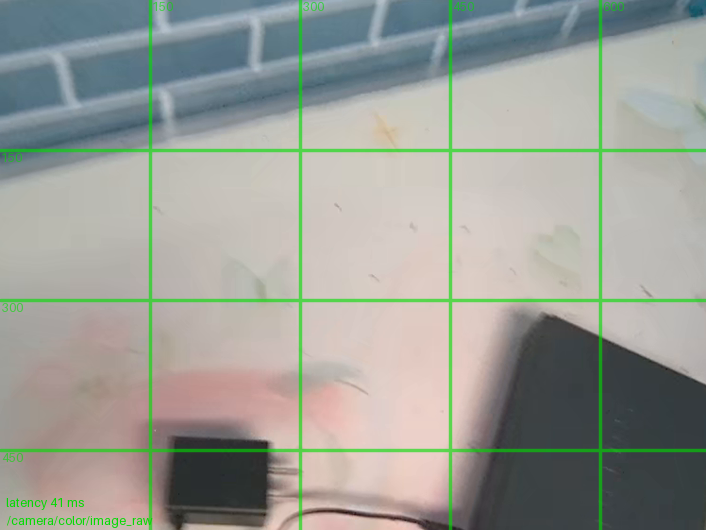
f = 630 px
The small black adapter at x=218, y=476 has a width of 0.047 m.
